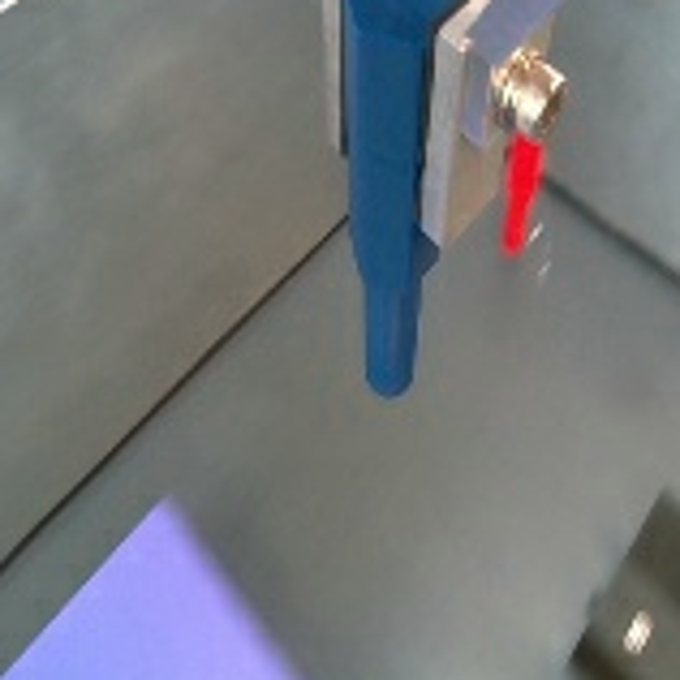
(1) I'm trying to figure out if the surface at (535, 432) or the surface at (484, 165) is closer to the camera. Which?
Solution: the surface at (484, 165)
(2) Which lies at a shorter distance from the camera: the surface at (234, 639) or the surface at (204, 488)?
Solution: the surface at (234, 639)
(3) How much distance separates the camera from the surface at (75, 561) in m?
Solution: 0.420m
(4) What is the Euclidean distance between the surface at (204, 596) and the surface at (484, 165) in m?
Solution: 0.272m
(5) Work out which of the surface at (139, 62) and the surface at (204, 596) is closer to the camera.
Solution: the surface at (204, 596)
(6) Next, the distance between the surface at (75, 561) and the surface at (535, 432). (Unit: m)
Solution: 0.297m
